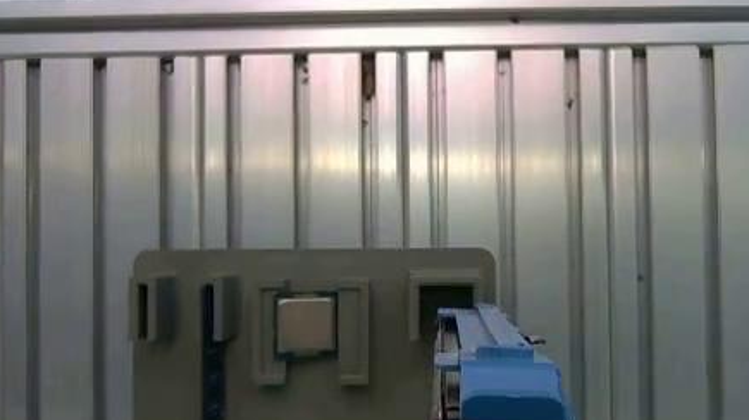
The breadth of the square chip is about 3.2 cm.
From the look of it, the square chip is 38.2 cm from the camera.
In camera coordinates, the thin memory stick has a depth of 38.5 cm.
